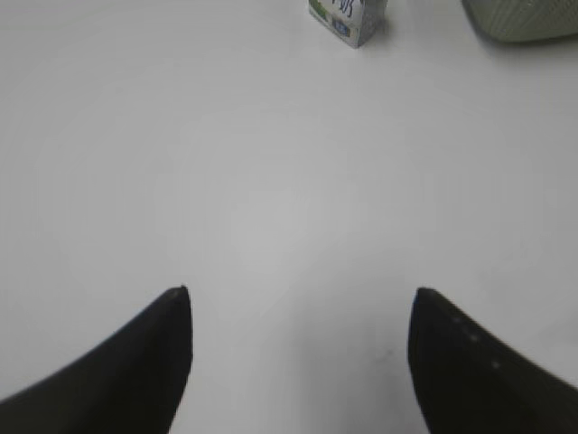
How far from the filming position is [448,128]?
1.285 ft

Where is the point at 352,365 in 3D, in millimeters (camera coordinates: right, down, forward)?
(48, 129, 352)

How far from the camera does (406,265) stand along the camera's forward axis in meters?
0.37

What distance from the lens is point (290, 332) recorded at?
361mm

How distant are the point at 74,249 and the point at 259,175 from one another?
17.3 cm

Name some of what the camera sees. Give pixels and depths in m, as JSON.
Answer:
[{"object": "basket", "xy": [525, 18], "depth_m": 0.368}]

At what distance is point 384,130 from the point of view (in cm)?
39.5

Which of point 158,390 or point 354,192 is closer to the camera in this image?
point 158,390

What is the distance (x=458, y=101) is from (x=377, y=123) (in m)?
0.07

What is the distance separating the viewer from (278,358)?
0.36 m

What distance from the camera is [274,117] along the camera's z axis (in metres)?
0.41

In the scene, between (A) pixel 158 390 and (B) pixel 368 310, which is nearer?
(A) pixel 158 390

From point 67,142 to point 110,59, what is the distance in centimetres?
9.1

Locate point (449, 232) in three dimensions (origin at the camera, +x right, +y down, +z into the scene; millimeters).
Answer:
(131, 25, 371)

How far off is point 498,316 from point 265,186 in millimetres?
217

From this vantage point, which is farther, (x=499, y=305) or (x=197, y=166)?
(x=197, y=166)

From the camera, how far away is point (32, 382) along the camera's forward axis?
0.36m

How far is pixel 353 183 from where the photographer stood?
386mm
